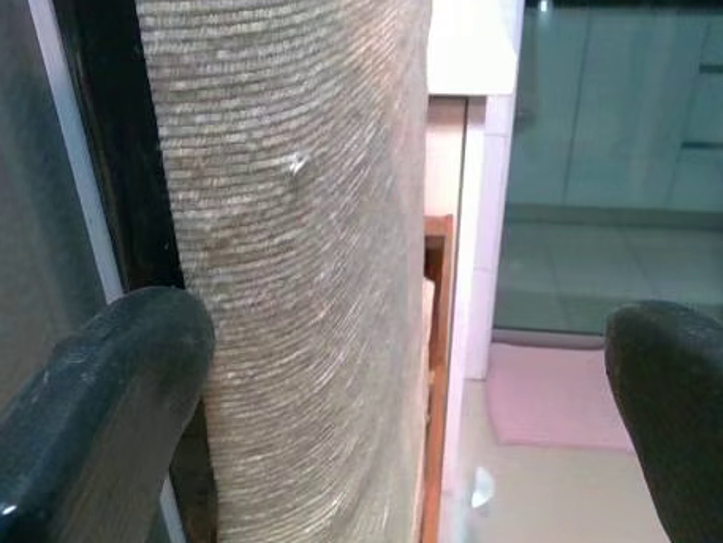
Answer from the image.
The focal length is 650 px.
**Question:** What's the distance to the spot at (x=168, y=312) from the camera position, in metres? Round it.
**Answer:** About 0.09 m.

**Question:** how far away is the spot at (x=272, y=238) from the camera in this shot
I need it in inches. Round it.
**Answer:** The spot at (x=272, y=238) sits about 4 in away.

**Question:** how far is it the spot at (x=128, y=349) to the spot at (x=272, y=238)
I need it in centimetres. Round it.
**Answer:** 4 cm

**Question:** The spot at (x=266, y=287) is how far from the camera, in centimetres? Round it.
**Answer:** 11 cm.

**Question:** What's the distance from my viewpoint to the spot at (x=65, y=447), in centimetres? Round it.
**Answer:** Roughly 6 cm.

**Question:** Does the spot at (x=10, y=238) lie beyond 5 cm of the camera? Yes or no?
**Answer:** yes

